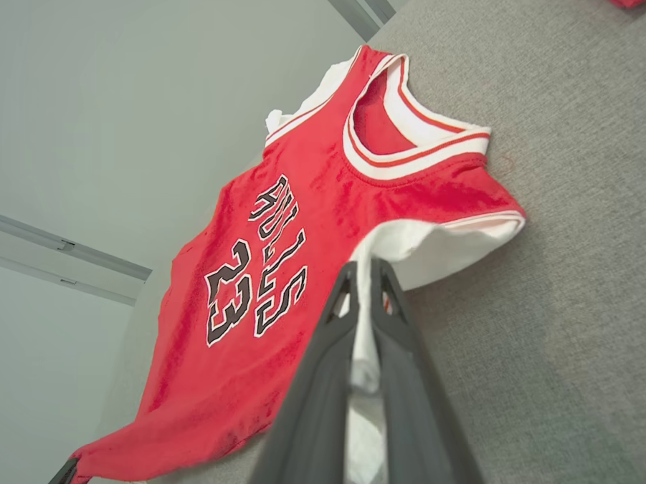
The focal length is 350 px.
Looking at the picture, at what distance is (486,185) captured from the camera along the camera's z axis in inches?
6.75

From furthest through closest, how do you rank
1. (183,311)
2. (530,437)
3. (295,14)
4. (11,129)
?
(11,129)
(295,14)
(183,311)
(530,437)

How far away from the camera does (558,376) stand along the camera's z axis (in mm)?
130

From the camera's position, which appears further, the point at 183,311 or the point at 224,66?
the point at 224,66

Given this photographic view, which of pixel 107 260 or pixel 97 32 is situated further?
pixel 107 260

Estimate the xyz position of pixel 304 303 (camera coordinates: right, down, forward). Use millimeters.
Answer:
(-12, 42, 243)

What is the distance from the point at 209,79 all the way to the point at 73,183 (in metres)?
0.465

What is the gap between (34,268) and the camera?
3.193ft

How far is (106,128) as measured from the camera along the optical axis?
2.656ft

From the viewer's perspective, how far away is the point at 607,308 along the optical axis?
126 mm

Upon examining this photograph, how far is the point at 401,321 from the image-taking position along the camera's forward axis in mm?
78

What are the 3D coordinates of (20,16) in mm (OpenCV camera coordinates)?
(-537, -402, 638)

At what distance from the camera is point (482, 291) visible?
0.534 feet

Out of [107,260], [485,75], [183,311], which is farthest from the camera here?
[107,260]

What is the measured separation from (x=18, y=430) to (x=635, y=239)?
1.078 meters

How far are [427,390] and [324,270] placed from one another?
0.176m

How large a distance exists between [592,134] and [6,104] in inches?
39.98

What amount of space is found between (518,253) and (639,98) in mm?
85

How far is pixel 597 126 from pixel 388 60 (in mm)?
189

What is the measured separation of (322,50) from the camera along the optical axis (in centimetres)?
70.3

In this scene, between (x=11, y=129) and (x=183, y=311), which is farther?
(x=11, y=129)

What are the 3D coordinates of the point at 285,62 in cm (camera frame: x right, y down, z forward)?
(-7.6, -36.2, 71.9)

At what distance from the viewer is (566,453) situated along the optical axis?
0.401 ft
